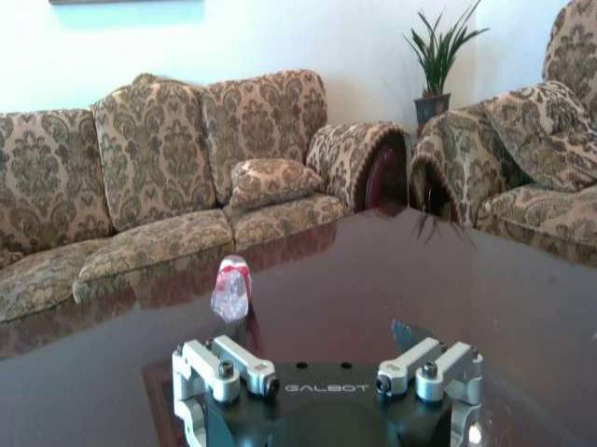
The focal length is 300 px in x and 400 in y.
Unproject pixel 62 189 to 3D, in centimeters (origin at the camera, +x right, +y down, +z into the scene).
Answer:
(-116.0, -14.8, 147.4)

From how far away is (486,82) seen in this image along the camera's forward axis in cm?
248.1

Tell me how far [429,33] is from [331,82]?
2.928 feet

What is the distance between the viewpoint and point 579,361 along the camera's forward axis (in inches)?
12.92

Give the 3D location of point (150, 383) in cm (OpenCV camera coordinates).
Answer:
(-20.9, 16.1, 42.3)

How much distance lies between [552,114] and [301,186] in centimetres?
98.0

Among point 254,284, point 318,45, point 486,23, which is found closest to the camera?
point 254,284

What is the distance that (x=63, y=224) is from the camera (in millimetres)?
1469

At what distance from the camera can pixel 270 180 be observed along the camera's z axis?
1.402 metres

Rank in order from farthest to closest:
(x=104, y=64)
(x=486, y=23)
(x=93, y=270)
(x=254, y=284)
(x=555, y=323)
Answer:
1. (x=486, y=23)
2. (x=104, y=64)
3. (x=93, y=270)
4. (x=254, y=284)
5. (x=555, y=323)

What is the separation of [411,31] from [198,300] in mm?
2357

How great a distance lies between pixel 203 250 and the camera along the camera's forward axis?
1.148 metres

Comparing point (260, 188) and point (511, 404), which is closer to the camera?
point (511, 404)

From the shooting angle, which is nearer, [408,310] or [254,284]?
[408,310]

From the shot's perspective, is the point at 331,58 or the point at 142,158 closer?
the point at 142,158

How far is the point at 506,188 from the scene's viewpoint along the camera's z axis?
3.654 feet

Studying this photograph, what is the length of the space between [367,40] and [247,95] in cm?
103.2

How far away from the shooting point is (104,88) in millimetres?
1740

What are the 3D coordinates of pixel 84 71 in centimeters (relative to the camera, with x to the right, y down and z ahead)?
(-121.1, -67.1, 169.8)

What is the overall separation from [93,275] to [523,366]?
3.975 feet

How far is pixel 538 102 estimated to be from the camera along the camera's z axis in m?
1.108

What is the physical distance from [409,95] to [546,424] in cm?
240.1

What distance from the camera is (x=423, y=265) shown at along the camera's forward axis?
0.586 m
